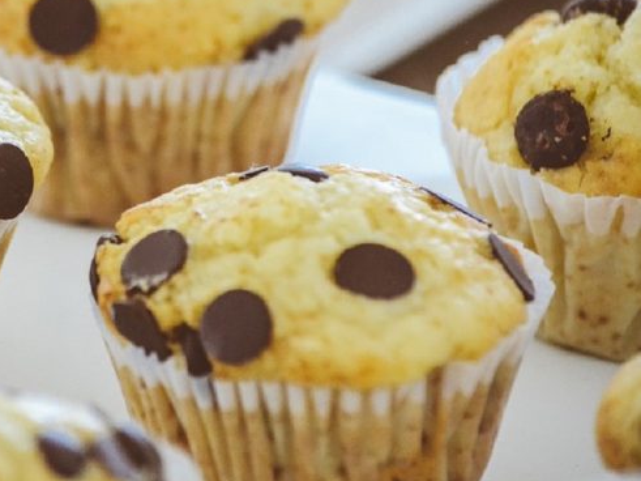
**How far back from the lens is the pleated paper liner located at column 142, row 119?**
38.4 cm, roughly.

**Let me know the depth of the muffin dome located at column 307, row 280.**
Maybe 29.7 cm.

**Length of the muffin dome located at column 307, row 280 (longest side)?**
Looks like 6.0 cm.

